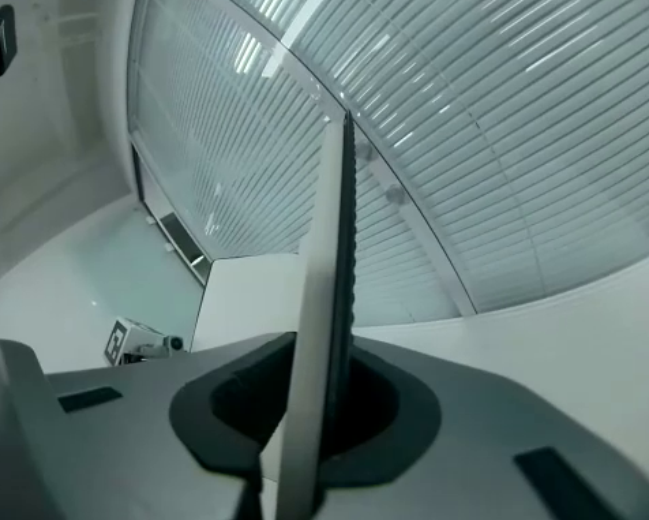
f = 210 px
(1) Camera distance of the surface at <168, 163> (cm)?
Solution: 89.9
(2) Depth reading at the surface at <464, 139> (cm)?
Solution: 27.8
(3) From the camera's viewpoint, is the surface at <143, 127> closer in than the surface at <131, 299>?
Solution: yes
